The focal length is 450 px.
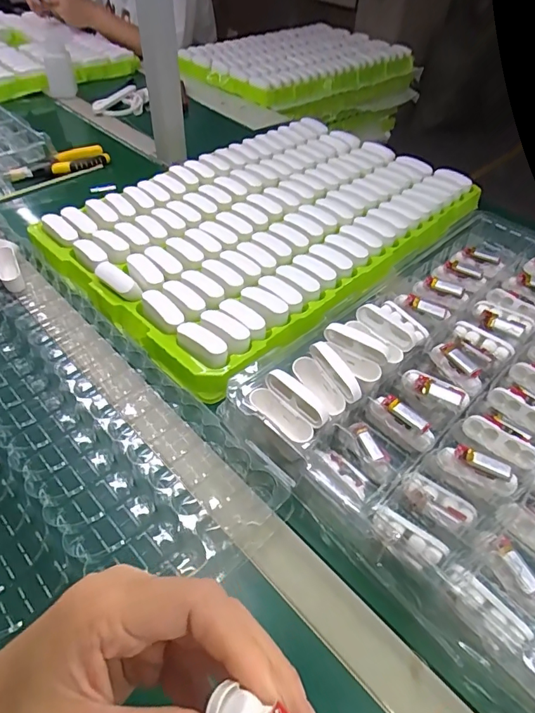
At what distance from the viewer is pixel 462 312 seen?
50.2cm

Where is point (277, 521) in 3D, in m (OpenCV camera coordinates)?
(0.008, 0.137, 0.373)

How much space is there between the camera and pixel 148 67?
68.7 cm

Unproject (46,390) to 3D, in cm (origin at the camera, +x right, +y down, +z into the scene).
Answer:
(-22.4, 3.5, 45.5)

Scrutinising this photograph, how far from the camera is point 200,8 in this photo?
1.167 meters

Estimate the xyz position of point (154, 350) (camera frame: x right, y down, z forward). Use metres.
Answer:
(-0.123, -0.007, 0.490)

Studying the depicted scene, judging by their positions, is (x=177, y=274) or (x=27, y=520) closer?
(x=27, y=520)

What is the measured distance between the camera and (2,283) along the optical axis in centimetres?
53.2

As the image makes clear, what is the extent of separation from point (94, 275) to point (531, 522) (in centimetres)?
51.4

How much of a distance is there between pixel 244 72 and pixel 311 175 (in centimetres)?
51.7

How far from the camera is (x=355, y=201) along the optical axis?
2.180 feet

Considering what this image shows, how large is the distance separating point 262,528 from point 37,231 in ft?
1.692

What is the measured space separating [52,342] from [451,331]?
43.3 cm

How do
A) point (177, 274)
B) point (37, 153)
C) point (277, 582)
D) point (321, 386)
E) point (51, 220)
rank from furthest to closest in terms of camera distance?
point (37, 153) → point (51, 220) → point (177, 274) → point (321, 386) → point (277, 582)

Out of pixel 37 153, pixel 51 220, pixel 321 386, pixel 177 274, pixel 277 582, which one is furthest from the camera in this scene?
pixel 37 153

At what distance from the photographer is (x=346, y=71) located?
1.093m

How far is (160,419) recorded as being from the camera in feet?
1.416

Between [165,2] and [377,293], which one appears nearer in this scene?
[377,293]

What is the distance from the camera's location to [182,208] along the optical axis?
0.646m

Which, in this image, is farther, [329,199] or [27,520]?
[329,199]

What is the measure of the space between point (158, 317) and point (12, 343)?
16.2 centimetres

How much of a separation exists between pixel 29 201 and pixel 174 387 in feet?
1.776

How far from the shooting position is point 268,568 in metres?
0.347
